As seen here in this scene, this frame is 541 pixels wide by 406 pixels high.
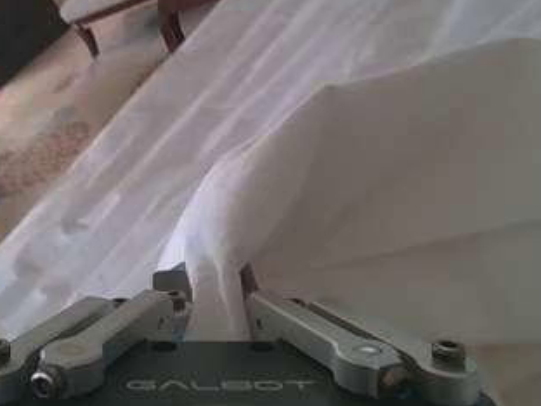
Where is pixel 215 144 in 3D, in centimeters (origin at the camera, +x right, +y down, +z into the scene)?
(-7.5, -7.9, 92.4)

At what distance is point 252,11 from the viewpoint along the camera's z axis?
1.271 meters

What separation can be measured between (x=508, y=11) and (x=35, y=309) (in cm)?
66.8

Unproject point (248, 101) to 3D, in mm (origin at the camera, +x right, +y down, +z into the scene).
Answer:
(-32, -147, 981)

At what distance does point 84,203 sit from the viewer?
961 mm

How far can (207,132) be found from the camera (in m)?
0.974

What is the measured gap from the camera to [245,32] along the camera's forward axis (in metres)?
1.215

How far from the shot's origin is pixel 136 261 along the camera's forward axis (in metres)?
0.804

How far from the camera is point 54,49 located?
4711mm

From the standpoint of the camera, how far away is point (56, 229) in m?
0.930

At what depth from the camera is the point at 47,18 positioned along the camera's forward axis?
5.046 m

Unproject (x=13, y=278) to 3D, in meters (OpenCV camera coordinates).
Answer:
(-0.343, 0.102, 0.882)

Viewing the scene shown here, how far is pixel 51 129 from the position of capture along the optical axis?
3.385m
